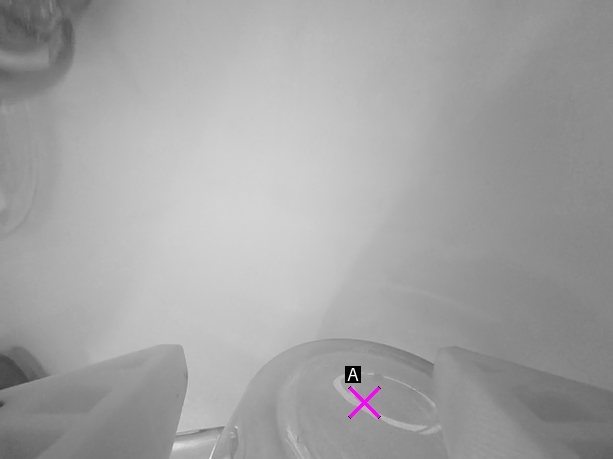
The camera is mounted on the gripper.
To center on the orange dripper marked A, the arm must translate right.
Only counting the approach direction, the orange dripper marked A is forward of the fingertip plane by 2.0 centimeters.
